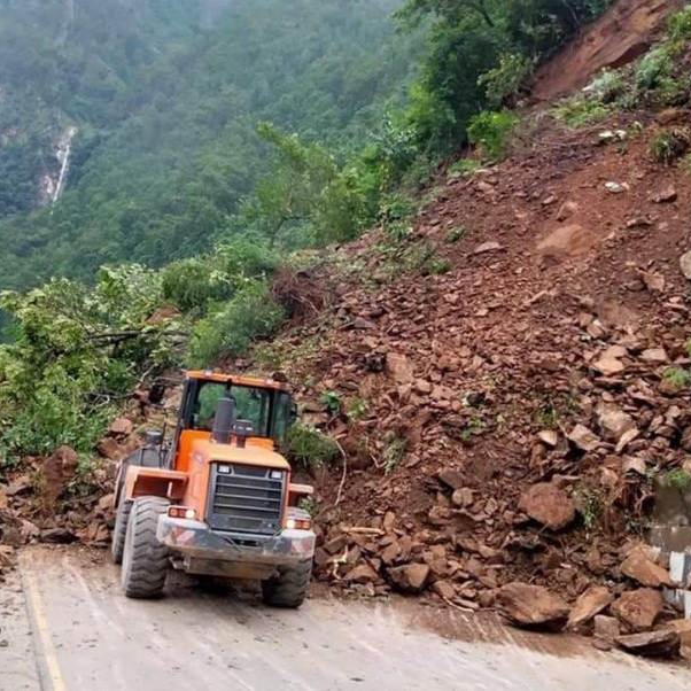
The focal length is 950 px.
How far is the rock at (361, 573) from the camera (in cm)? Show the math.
Endpoints: (343, 578), (377, 573)
Real span ≈ 36.6 cm
Span in pixels = sqrt((377 - 343)^2 + (578 - 573)^2) = 34 px
Distance = focal length * real span / span in pixels = 950 * 36.6 / 34 = 1022.6 cm
